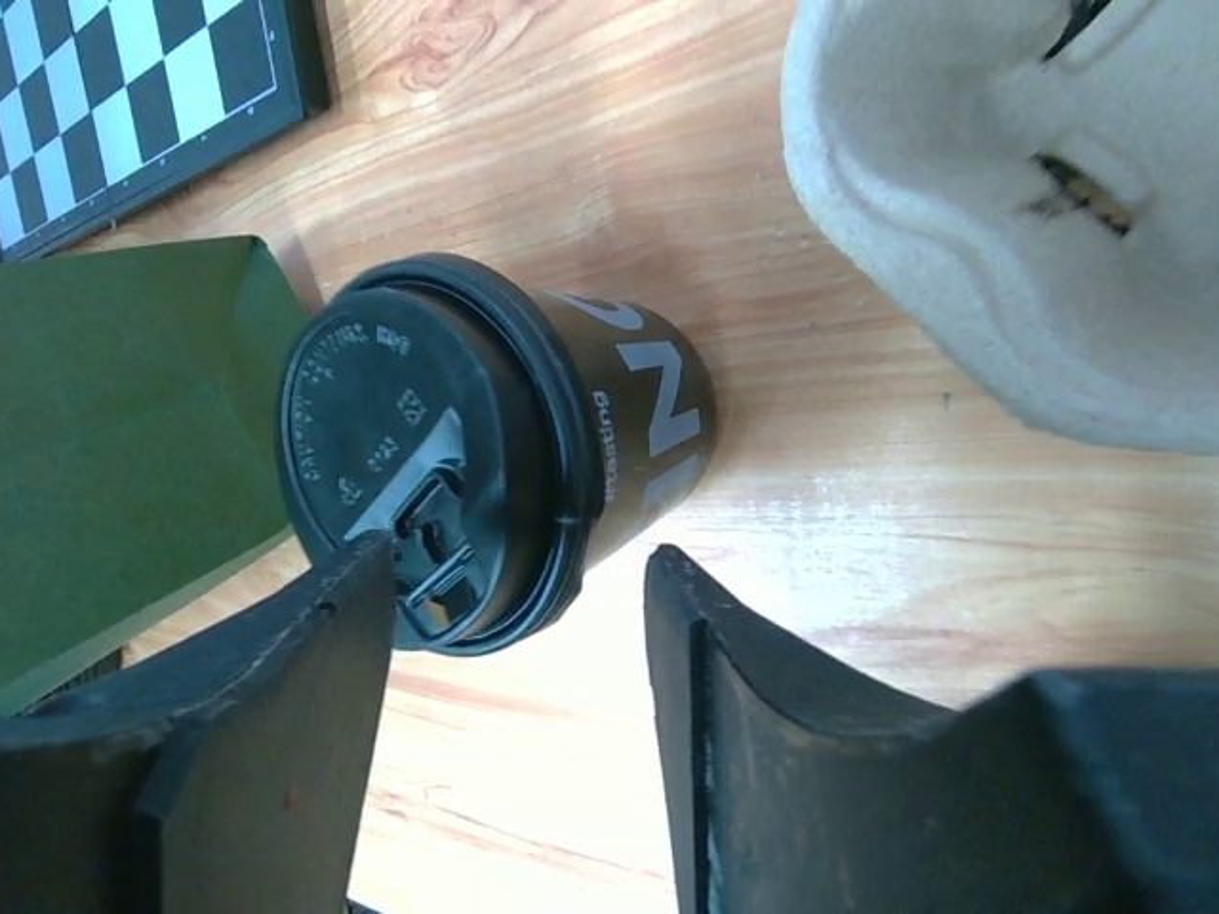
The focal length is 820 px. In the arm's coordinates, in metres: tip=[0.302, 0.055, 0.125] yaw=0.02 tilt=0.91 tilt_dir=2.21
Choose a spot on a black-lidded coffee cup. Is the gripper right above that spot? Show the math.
Black-lidded coffee cup: at (499, 408)
Where the gripper would land: (565, 533)
Gap right in the image ~ -0.007 m
Gap up in the image ~ 0.025 m
Image right, in the arm's axes = (cos(yaw), sin(yaw)) = (cos(0.02), sin(0.02)) = (1.000, 0.020)
Image up, in the arm's axes = (-sin(yaw), cos(yaw)) = (-0.020, 1.000)
Move = gap right * image right + gap up * image up = -0.007 * (1.000, 0.020) + 0.025 * (-0.020, 1.000) = (-0.007, 0.025) m
Goal = tip + move = (0.302, 0.055) + (-0.007, 0.025) = (0.295, 0.080) m
Distance to move = sqrt((-0.007)**2 + 0.025**2) = 0.026 m
Lined up (within 0.02 m)? 0.026 >= 0.02, so no
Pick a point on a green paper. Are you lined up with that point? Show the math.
Green paper: at (16, 457)
Where the gripper would land: (565, 533)
Gap right in the image ~ -0.172 m
Gap up in the image ~ 0.001 m
Image right, in the arm's axes = (cos(yaw), sin(yaw)) = (cos(0.02), sin(0.02)) = (1.000, 0.020)
Image up, in the arm's axes = (-sin(yaw), cos(yaw)) = (-0.020, 1.000)
Move = gap right * image right + gap up * image up = -0.172 * (1.000, 0.020) + 0.001 * (-0.020, 1.000) = (-0.172, -0.002) m
Goal = tip + move = (0.302, 0.055) + (-0.172, -0.002) = (0.130, 0.053) m
Distance to move = sqrt((-0.172)**2 + (-0.002)**2) = 0.172 m
Lined up (within 0.02 m)? 0.172 >= 0.02, so no
